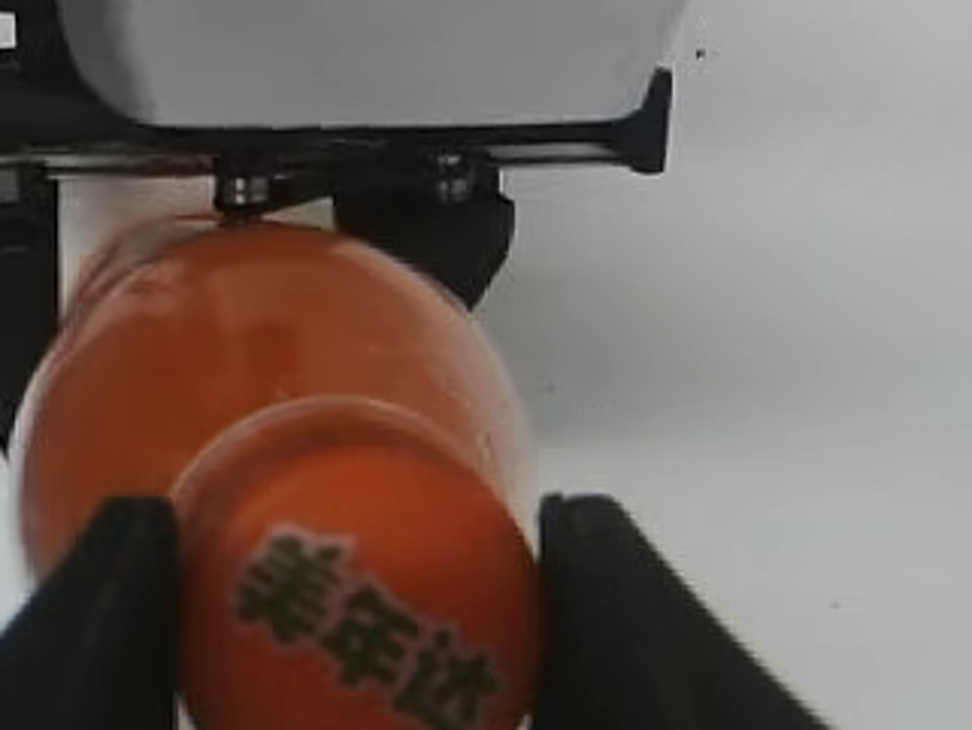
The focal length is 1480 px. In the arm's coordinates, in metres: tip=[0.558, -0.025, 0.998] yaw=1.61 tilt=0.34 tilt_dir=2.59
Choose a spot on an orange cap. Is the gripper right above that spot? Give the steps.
Orange cap: at (361, 649)
Going straight down, the gripper lands at: (361, 609)
Gap right in the image ≈ -0.003 m
Gap up in the image ≈ 0.003 m
Image right, in the arm's axes = (cos(yaw), sin(yaw)) = (cos(1.61), sin(1.61)) = (-0.039, 0.999)
Image up, in the arm's axes = (-sin(yaw), cos(yaw)) = (-0.999, -0.039)
Move = gap right * image right + gap up * image up = -0.003 * (-0.039, 0.999) + 0.003 * (-0.999, -0.039) = (-0.003, -0.003) m
Target = tip + move = (0.558, -0.025) + (-0.003, -0.003) = (0.555, -0.028) m
Length of the move = sqrt((-0.003)^2 + (-0.003)^2) = 0.004 m
Lined up (within 0.02 m)? 0.004 < 0.02, so yes
